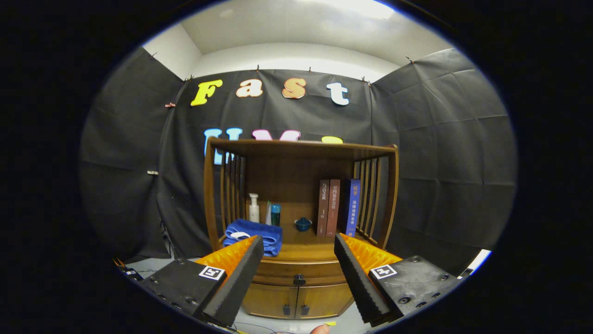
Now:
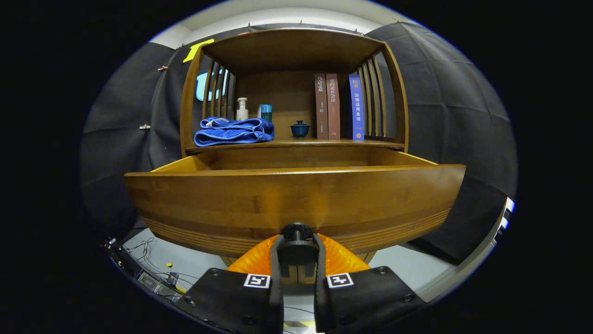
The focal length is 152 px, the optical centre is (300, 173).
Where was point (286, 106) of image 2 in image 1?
[291, 197]
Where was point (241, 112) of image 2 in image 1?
[253, 208]
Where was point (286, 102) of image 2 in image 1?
[291, 192]
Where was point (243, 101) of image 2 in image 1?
[255, 198]
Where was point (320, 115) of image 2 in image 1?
[321, 220]
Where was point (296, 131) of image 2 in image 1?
[299, 227]
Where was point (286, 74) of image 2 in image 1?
[293, 163]
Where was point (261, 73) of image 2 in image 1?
[270, 159]
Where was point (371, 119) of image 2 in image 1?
[363, 218]
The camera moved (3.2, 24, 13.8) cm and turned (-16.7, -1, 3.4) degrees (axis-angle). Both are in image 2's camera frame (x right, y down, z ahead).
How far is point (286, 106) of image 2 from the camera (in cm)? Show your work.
In image 1: (291, 197)
Lens distortion: too large to triangulate
Depth by eye ~ 57.4 cm
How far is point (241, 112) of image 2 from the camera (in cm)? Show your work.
In image 1: (253, 208)
Lens distortion: too large to triangulate
Depth by eye ~ 46.1 cm
